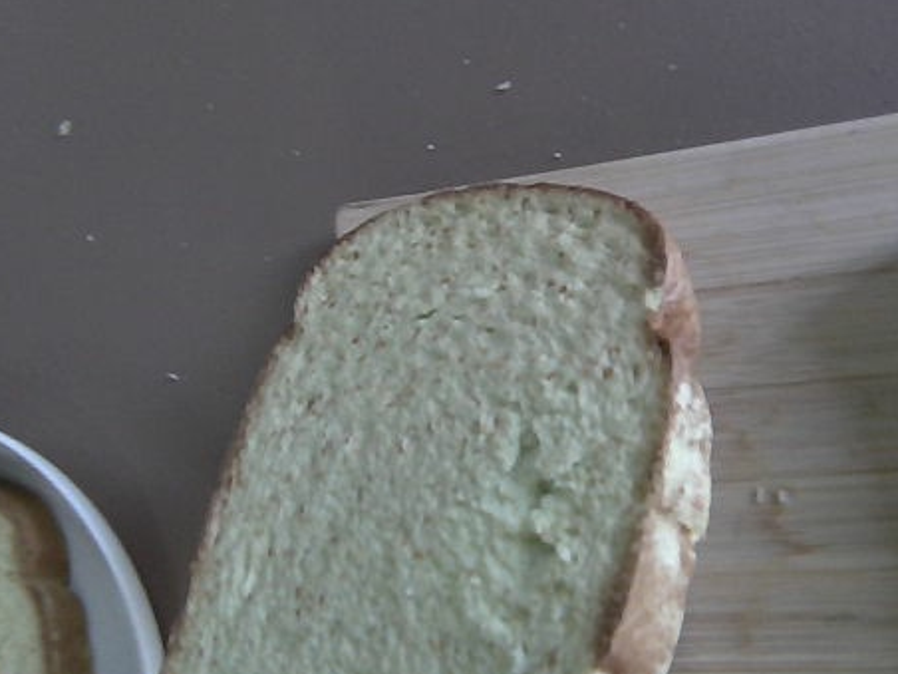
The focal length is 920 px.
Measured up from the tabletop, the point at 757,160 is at 1.6 cm.
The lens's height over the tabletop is 25.4 cm.
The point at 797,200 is 1.6 cm above the tabletop.
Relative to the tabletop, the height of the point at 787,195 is 1.6 cm.
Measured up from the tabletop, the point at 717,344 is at 1.6 cm.
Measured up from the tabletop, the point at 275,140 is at 0.0 cm.
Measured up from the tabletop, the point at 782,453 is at 1.6 cm.
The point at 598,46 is 0.0 cm above the tabletop.
